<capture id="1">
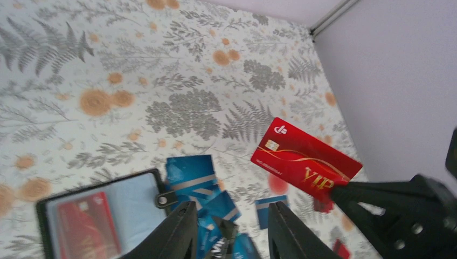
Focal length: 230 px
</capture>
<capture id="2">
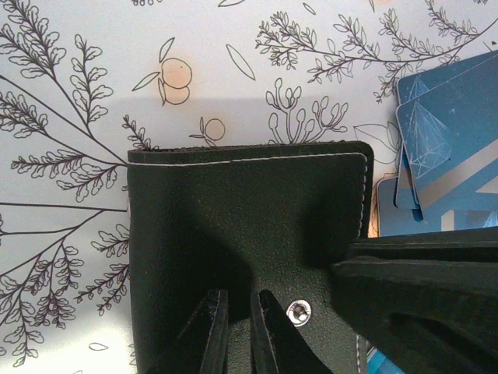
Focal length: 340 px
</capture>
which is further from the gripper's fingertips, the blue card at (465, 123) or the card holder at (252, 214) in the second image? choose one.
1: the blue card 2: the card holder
1
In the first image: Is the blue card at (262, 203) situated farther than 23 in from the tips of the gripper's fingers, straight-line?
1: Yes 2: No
2
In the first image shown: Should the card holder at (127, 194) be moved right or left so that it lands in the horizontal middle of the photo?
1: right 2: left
1
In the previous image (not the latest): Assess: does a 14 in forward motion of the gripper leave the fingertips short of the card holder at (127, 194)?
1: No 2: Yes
1
